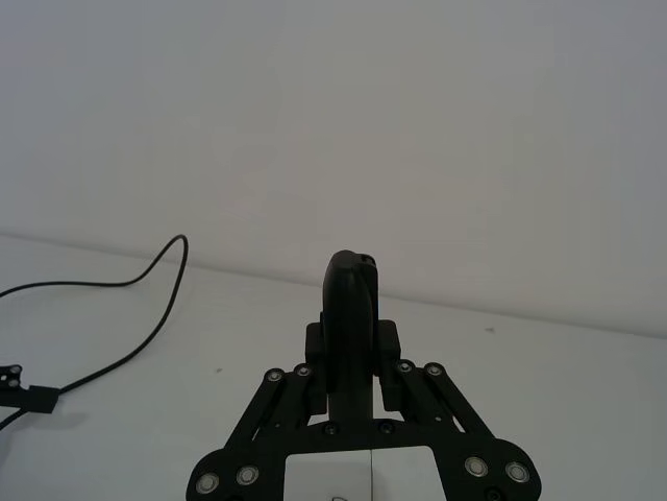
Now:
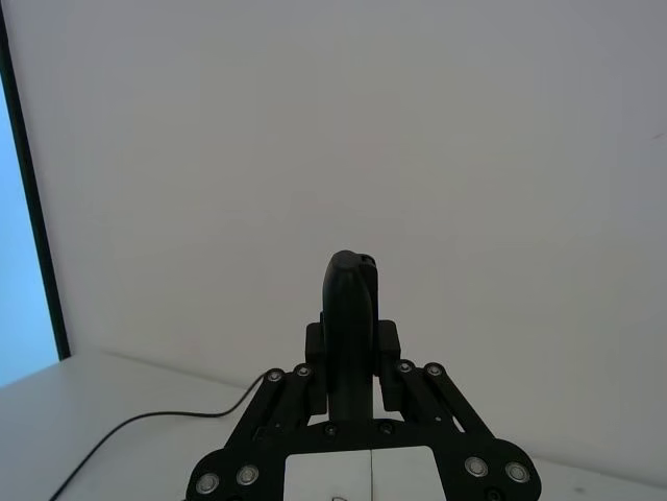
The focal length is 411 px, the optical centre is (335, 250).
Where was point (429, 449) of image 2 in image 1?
on the gripper
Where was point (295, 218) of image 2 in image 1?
[201, 46]
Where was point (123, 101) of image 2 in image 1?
out of view
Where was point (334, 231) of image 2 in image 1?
[249, 62]
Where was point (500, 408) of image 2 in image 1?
[425, 261]
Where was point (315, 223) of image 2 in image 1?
[226, 52]
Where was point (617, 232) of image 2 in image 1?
[562, 59]
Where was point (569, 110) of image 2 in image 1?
out of view
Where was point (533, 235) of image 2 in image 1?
[474, 64]
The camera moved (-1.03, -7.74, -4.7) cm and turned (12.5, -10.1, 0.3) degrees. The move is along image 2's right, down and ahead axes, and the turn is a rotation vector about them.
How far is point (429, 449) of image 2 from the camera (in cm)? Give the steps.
In image 1: it moves with the camera, so can't triangulate
Depth ≈ 10.6 cm
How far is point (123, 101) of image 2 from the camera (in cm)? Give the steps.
In image 1: out of view, so can't triangulate
Depth ≈ 63.1 cm
